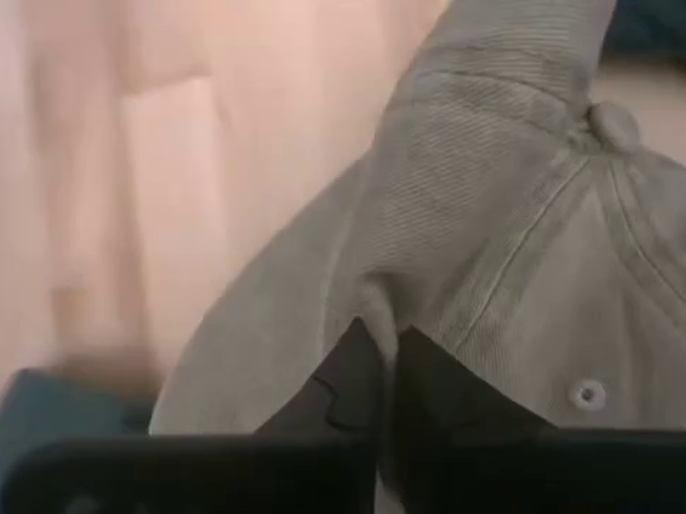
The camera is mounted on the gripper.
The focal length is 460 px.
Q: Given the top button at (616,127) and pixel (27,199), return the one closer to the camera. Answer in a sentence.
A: Looking at the top button at (616,127) and pixel (27,199), the camera sits closer to the top button at (616,127).
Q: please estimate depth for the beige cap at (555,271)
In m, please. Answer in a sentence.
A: The distance from the camera to the beige cap at (555,271) is 0.136 m.
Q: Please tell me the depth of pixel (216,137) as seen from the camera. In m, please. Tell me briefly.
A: The camera sees pixel (216,137) at a depth of 0.193 m.
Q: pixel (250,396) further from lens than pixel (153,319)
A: Nope.
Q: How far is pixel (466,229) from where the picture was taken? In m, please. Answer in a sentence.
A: From the viewpoint of this photo, pixel (466,229) is 0.120 m away.
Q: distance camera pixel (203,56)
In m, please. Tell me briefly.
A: Pixel (203,56) is at a depth of 0.196 m.
